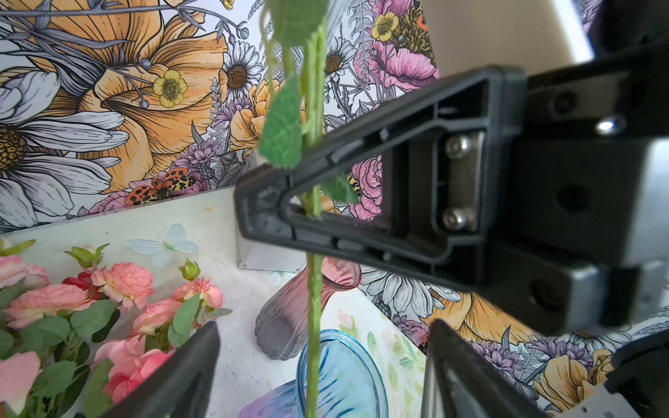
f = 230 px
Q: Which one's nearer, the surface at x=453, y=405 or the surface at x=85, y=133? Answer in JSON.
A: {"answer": "surface at x=453, y=405"}
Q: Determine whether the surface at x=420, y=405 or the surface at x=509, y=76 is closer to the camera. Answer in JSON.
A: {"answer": "surface at x=509, y=76"}
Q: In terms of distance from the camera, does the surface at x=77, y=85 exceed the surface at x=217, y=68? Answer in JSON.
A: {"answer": false}
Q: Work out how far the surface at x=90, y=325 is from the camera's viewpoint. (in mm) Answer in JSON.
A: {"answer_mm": 291}
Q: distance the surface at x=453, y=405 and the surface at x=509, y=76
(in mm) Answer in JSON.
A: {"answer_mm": 99}
